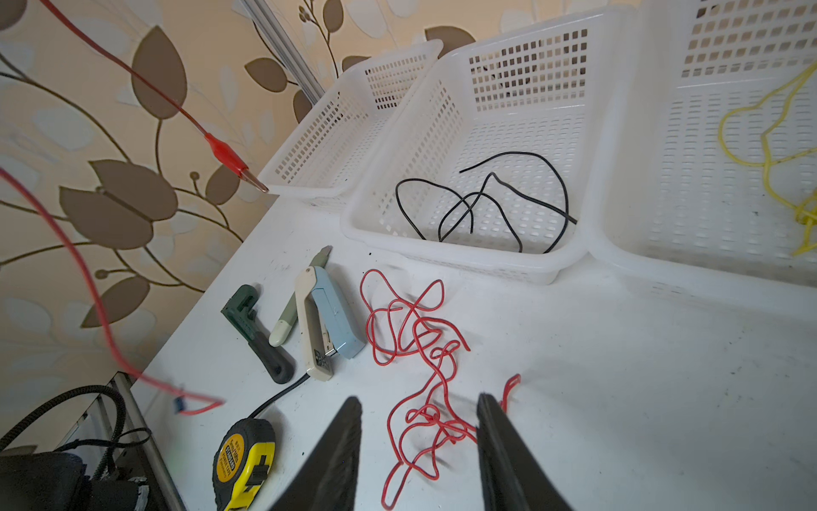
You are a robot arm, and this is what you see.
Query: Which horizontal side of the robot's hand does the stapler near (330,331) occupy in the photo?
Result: left
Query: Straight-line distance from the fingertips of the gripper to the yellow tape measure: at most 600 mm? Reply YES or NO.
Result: YES
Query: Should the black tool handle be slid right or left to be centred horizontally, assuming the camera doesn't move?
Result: right
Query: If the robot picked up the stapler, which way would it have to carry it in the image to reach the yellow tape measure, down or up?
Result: down
